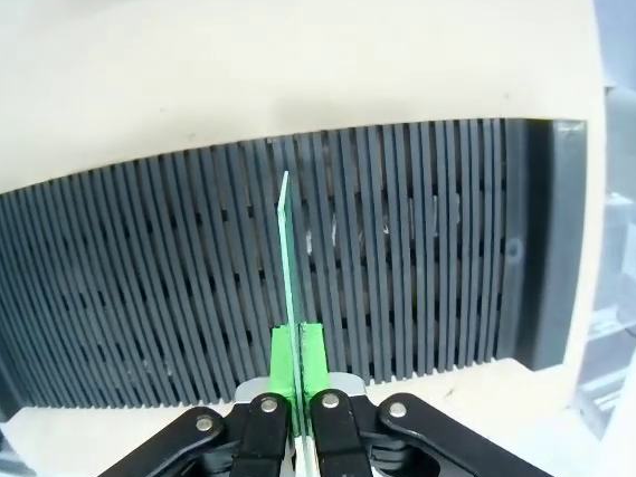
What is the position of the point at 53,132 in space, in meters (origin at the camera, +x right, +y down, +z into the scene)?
(-0.179, -0.073, 0.227)

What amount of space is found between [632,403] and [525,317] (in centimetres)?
31.3

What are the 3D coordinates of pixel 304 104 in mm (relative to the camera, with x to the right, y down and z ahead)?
(-8, -82, 238)

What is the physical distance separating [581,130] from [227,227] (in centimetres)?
22.6

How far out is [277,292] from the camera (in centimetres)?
25.0

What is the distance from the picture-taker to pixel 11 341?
0.811 ft

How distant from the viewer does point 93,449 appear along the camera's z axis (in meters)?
0.31

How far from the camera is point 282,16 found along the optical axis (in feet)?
0.72

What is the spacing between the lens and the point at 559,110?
9.78 inches

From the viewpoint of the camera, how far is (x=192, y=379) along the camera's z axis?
269 mm

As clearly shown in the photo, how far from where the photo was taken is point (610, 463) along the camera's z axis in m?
0.41

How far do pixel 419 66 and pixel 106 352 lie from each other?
0.946ft

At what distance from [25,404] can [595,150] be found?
0.51 metres

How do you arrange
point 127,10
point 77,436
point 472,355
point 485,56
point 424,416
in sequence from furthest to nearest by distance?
1. point 77,436
2. point 472,355
3. point 485,56
4. point 127,10
5. point 424,416

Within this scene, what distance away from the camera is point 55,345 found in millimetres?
252

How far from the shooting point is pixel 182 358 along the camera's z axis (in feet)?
0.85

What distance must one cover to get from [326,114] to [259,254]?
0.311ft

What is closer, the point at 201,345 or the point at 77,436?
the point at 201,345

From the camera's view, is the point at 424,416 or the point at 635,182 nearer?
the point at 424,416

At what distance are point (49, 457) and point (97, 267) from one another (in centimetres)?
25.6

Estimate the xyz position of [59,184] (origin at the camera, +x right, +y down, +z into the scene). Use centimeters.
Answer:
(-16.4, -3.5, 22.0)

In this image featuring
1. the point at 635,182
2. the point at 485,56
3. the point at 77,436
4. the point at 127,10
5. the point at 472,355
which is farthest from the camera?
the point at 635,182

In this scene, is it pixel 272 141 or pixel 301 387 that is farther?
pixel 272 141
